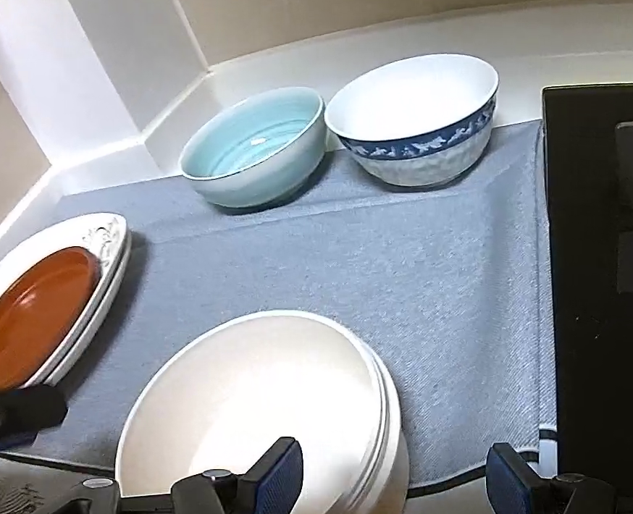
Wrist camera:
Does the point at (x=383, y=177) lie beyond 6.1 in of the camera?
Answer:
yes
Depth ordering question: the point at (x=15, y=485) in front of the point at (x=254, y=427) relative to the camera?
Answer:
no
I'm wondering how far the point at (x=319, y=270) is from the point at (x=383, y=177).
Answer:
~3.0 in
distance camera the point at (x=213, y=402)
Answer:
~7.7 in
